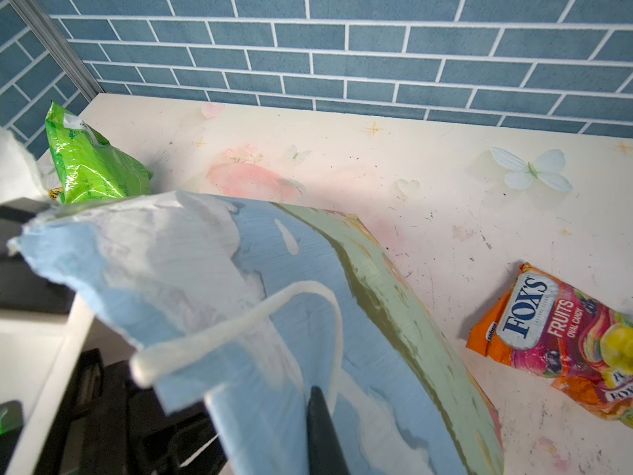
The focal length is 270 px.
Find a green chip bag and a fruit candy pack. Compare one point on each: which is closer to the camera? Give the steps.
Green chip bag: at (97, 172), depth ≈ 34.4 cm
Fruit candy pack: at (550, 332), depth ≈ 26.6 cm
Comparison: 26.6 < 34.4
Answer: fruit candy pack
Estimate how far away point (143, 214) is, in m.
0.087
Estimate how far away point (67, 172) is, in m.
0.335
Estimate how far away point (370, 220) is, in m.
0.402
